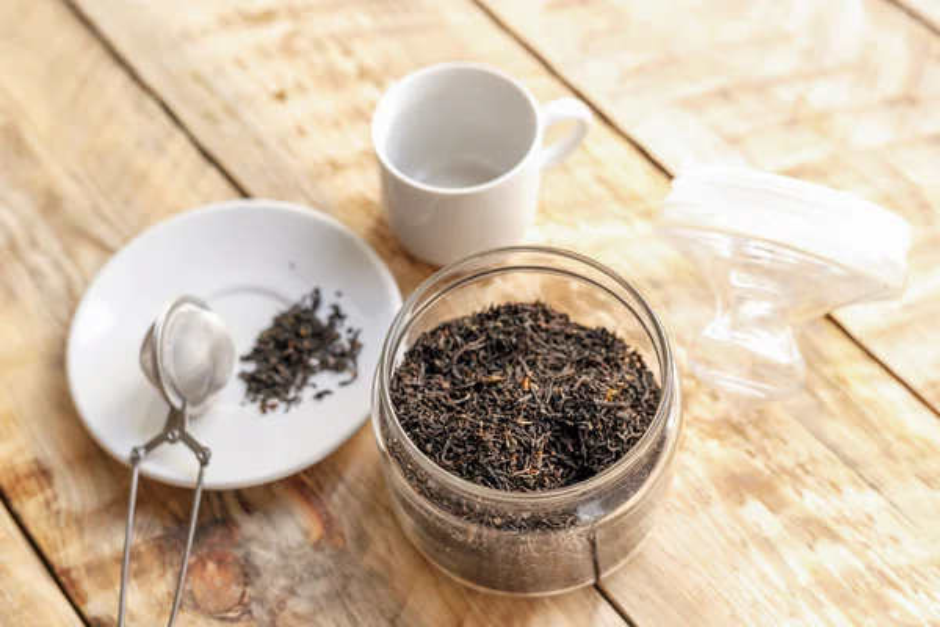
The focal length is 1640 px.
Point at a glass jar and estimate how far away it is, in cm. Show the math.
Location: (530, 518)
Opposite edges: (524, 593), (536, 248)
Size in pixels = √((536 − 524)² + (593 − 248)²) = 345 px
Real size ≈ 11.8 cm
Distance from the camera = focal length × real size ÷ size in pixels = 1640 × 11.8 ÷ 345 = 56.1 cm
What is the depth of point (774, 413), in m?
0.617
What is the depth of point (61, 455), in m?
0.625
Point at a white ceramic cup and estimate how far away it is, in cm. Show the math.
Location: (466, 157)
Opposite edges: (397, 235), (525, 88)
Size in pixels = √((525 − 397)² + (235 − 88)²) = 195 px
Real size ≈ 7.7 cm
Distance from the camera = focal length × real size ÷ size in pixels = 1640 × 7.7 ÷ 195 = 64.8 cm
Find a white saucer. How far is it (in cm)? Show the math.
Location: (248, 301)
Opposite edges: (82, 417), (373, 251)
Size in pixels = √((373 − 82)² + (417 − 251)²) = 335 px
Real size ≈ 13.2 cm
Distance from the camera = focal length × real size ÷ size in pixels = 1640 × 13.2 ÷ 335 = 64.6 cm
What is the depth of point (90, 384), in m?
0.626
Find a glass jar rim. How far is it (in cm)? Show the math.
Location: (542, 494)
Opposite edges: (376, 375), (674, 378)
Size in pixels = √((674 − 376)² + (378 − 375)²) = 298 px
Real size ≈ 10.0 cm
Distance from the camera = focal length × real size ÷ size in pixels = 1640 × 10.0 ÷ 298 = 55.0 cm
